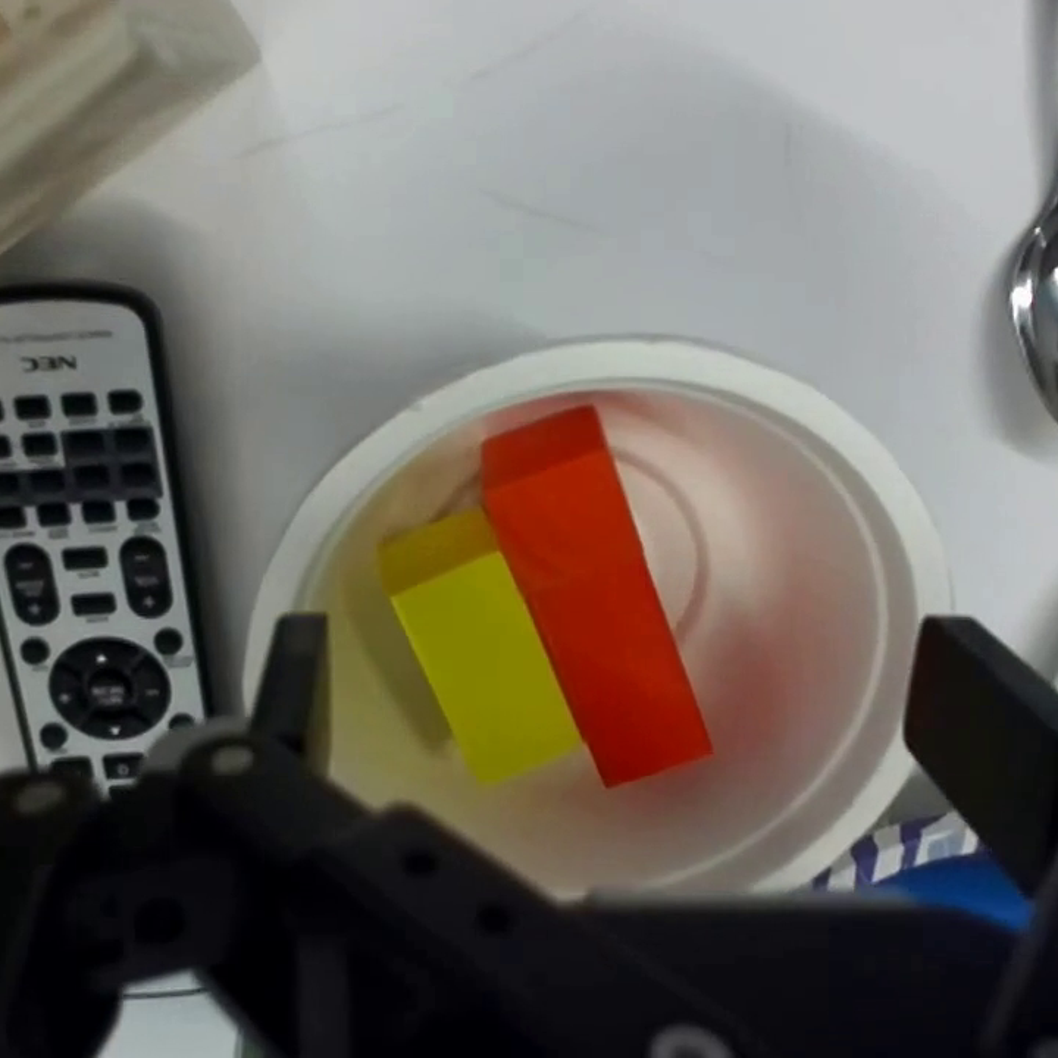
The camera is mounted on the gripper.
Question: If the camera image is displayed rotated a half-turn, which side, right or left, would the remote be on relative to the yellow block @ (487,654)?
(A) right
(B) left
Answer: A

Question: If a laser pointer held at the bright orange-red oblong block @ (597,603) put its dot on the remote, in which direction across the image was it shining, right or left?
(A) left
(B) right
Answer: A

